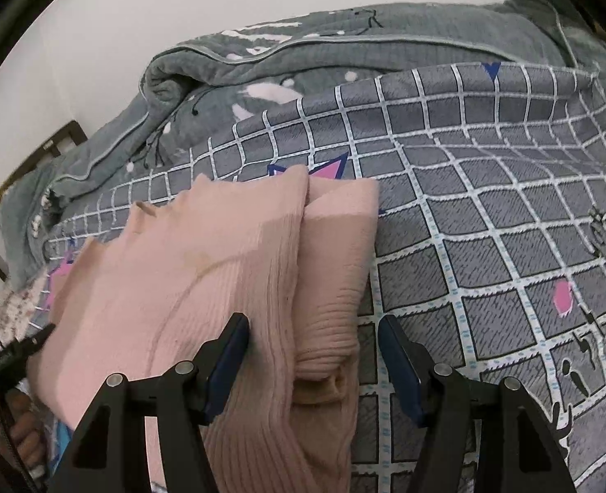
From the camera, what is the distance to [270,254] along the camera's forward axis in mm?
141

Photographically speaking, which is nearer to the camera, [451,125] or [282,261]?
[282,261]

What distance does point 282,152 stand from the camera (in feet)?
0.880

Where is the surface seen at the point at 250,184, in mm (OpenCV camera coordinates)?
(-49, -58, 227)

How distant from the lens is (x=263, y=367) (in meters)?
0.097

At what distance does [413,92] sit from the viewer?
0.199 metres

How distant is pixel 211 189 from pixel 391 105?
0.202 m

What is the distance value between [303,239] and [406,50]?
0.247 m

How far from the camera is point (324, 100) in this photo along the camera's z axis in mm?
234

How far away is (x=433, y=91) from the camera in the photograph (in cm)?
19.1

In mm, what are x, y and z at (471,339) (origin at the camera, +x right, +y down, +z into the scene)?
(76, 42, 91)

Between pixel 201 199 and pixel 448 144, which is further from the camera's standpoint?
pixel 201 199

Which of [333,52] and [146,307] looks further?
[333,52]

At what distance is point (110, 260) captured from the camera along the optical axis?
0.225 m

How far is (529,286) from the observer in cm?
9.4

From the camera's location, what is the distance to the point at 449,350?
0.303 feet

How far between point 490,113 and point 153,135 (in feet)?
1.503

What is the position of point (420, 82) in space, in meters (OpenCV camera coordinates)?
(0.113, -0.163, 0.190)

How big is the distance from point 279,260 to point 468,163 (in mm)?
173

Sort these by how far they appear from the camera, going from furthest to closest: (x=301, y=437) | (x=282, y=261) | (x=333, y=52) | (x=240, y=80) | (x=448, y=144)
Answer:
(x=240, y=80), (x=333, y=52), (x=448, y=144), (x=282, y=261), (x=301, y=437)

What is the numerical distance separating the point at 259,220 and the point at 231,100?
0.673 ft

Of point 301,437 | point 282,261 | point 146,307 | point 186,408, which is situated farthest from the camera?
point 146,307

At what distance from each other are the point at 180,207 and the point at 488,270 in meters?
0.277
